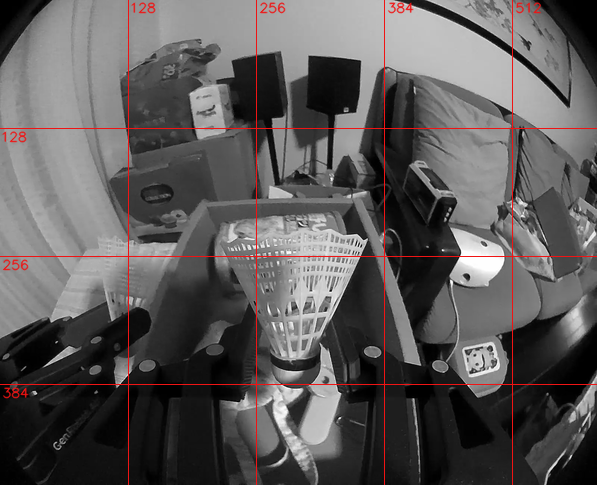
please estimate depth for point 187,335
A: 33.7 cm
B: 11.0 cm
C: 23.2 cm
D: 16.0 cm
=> C
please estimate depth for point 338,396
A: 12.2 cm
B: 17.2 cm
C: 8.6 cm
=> B
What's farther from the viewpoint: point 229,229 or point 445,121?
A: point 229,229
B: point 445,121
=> B
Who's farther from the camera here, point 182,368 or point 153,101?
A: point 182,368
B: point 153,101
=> B
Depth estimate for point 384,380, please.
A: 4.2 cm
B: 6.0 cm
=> B
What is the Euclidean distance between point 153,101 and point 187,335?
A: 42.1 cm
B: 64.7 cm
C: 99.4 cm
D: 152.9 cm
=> B
